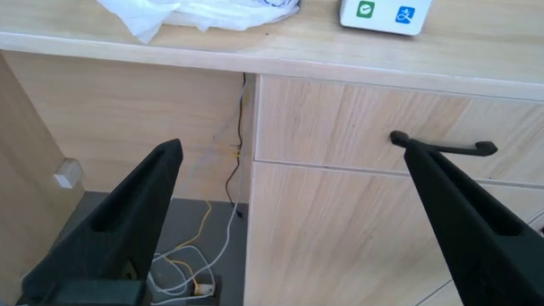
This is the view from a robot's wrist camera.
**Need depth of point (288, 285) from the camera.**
70.4 centimetres

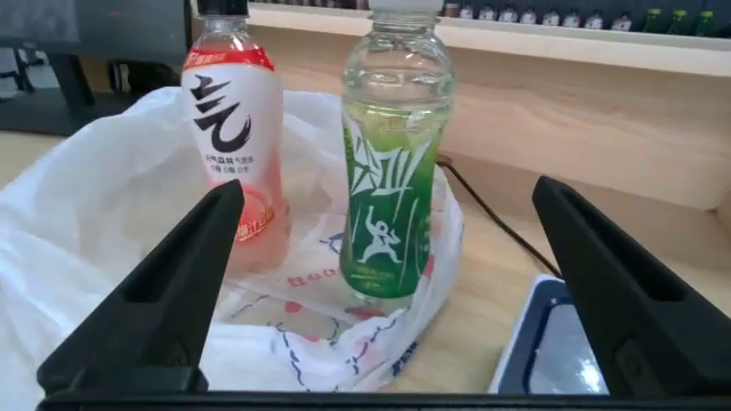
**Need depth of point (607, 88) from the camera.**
44.1 centimetres

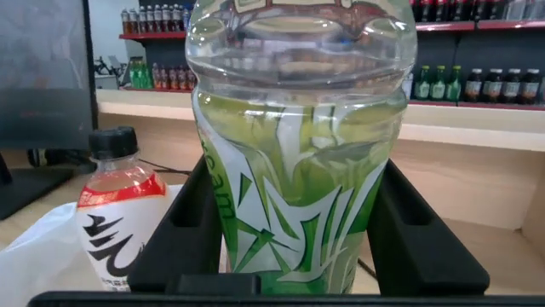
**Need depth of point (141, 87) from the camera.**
195.4 centimetres

